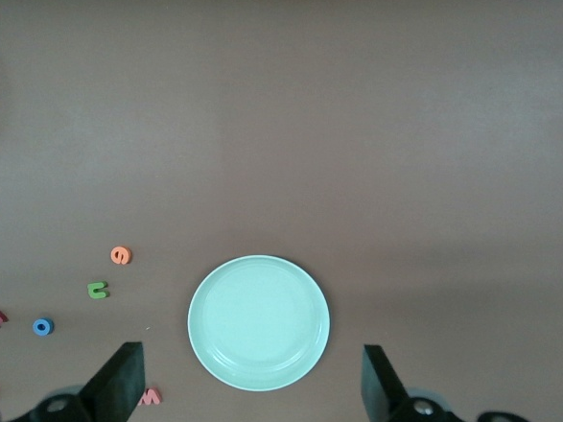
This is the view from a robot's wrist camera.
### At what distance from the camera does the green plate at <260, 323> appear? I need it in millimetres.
532 mm.

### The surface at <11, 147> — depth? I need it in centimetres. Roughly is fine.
Roughly 52 cm from the viewpoint.

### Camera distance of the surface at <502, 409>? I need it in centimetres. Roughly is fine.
It's 55 cm away.

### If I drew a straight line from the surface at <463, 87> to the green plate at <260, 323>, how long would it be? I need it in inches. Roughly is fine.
Looks like 17 in.

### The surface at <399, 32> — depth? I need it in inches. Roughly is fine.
Approximately 20 in.

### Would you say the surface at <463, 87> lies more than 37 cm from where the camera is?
Yes

